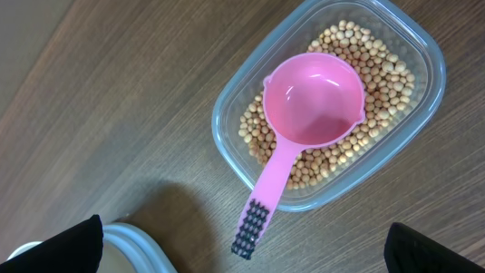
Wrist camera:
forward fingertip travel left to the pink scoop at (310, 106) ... 151 millimetres
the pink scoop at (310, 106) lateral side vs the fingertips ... Right
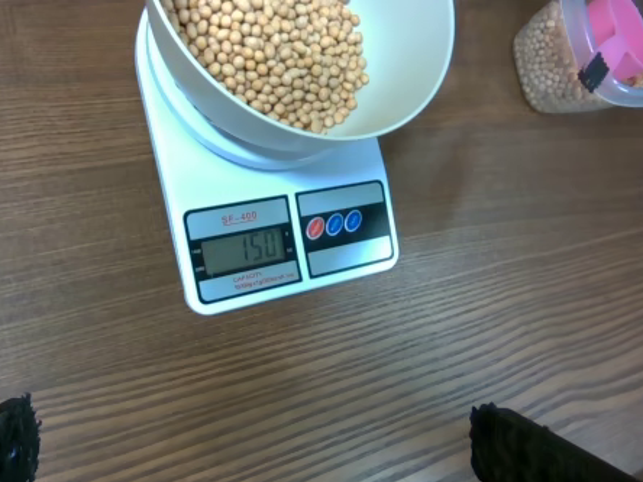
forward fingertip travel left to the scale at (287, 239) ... 201 millimetres
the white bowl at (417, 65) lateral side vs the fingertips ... Right
